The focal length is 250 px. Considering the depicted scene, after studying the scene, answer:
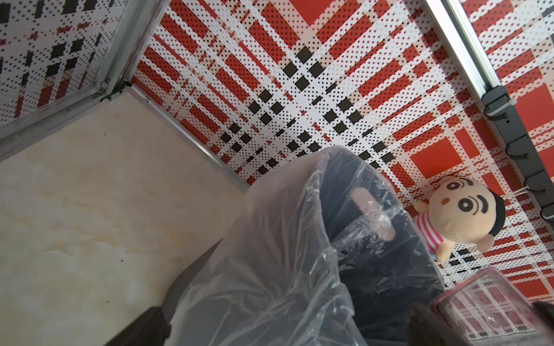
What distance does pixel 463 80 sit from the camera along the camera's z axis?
1.273 feet

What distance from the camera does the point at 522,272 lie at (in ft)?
1.98

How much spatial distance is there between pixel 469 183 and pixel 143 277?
0.55 metres

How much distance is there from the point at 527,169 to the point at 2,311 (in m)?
0.72

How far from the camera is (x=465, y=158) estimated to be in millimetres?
464

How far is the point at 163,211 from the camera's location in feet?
1.32

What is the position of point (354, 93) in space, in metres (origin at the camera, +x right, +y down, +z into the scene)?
(0.137, -0.131, 0.440)

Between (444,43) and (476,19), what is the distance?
0.04m

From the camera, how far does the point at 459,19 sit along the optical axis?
32.0 cm

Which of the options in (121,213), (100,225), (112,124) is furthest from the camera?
(112,124)

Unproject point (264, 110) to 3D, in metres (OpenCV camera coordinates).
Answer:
(-0.024, -0.115, 0.496)

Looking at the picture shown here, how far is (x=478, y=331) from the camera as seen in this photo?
15.4 cm

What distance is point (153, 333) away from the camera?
9.0 cm

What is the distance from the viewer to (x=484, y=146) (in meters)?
0.44

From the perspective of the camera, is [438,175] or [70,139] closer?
[70,139]

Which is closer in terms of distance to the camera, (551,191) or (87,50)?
(87,50)

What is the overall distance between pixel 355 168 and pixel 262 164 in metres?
0.32

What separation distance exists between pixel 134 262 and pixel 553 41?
0.64 metres

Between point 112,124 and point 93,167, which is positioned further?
point 112,124

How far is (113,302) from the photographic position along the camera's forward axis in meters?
0.30

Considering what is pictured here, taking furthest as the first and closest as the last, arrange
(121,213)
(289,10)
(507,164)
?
(507,164) > (289,10) > (121,213)

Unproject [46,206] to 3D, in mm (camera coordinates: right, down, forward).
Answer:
(-275, 38, 304)

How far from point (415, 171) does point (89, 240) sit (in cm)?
56.0
